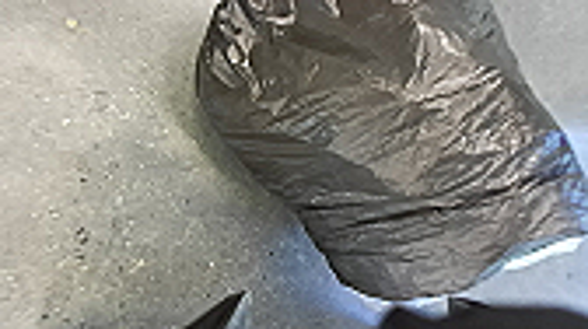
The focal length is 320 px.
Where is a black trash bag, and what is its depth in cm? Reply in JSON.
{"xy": [383, 120], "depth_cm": 21.8}
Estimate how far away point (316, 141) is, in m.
0.23
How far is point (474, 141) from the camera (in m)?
0.22
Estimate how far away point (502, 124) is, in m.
0.22
